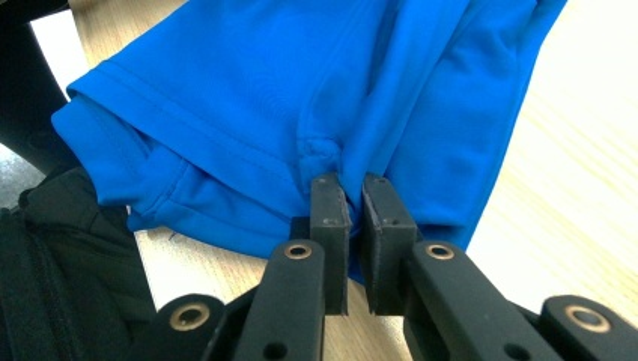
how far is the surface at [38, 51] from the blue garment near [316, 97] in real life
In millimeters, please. 302mm
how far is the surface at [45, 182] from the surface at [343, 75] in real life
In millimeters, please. 243mm
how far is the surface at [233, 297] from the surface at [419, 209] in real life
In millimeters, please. 64mm
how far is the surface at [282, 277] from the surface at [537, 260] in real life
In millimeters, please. 89mm
